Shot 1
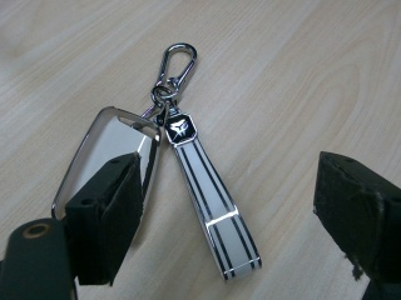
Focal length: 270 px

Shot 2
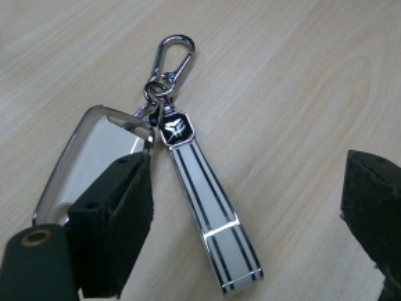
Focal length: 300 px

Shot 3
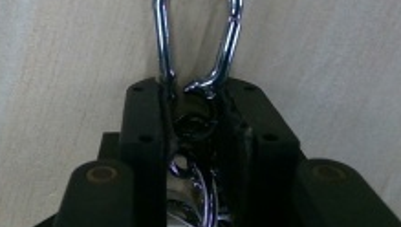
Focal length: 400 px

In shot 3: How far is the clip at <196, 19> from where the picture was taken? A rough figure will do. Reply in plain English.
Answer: The clip at <196, 19> lies at roughly 0.09 metres from the camera.
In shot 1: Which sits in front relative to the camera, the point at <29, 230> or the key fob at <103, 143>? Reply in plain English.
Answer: Between the point at <29, 230> and the key fob at <103, 143>, the lens is nearest to the point at <29, 230>.
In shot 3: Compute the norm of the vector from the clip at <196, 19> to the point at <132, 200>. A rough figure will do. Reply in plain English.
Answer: The distance from the clip at <196, 19> to the point at <132, 200> is 0.05 metres.
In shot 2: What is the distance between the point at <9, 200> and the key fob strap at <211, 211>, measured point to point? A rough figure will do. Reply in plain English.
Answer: Between the point at <9, 200> and the key fob strap at <211, 211>, the distance is 0.10 metres.
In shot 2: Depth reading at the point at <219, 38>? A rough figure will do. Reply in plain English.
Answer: Relative to the camera, the point at <219, 38> sits at a depth of 0.19 metres.
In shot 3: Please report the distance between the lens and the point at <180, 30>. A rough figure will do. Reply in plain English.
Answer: The camera is separated from the point at <180, 30> by 0.10 metres.
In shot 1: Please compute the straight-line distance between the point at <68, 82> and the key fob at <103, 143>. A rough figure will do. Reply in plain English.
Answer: The Euclidean distance from the point at <68, 82> to the key fob at <103, 143> measures 0.06 metres.
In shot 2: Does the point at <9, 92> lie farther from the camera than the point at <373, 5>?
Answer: No
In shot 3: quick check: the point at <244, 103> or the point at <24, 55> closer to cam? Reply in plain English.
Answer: Between the point at <244, 103> and the point at <24, 55>, the one more in the foreground is the point at <244, 103>.
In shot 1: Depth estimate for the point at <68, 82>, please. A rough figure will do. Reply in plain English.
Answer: The point at <68, 82> lies at roughly 0.17 metres from the camera.
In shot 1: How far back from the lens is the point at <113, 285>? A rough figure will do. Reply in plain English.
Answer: In camera coordinates, the point at <113, 285> has a depth of 0.13 metres.
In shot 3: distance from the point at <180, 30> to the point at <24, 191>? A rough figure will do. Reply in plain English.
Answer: The estimated distance from the point at <24, 191> to the point at <180, 30> is 0.07 metres.
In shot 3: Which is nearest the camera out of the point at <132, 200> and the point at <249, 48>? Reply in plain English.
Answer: Of the two, the point at <132, 200> and the point at <249, 48>, the one nearest the camera is the point at <132, 200>.
